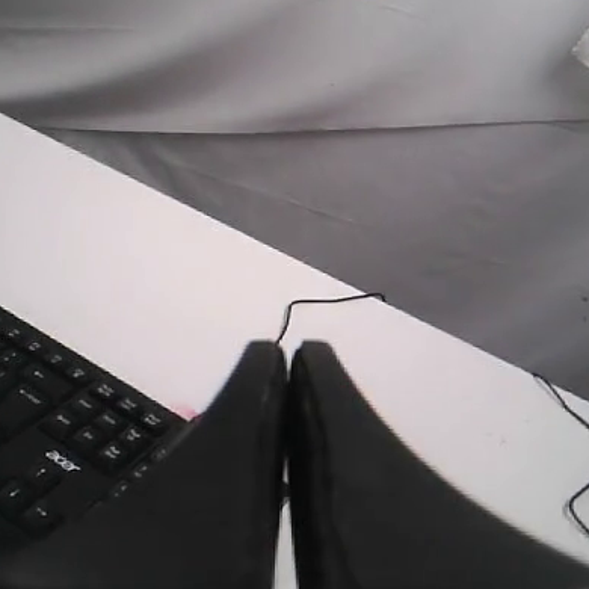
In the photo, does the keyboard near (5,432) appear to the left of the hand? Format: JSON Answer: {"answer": true}
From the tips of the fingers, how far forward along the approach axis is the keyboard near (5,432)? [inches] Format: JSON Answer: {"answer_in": 10.4}
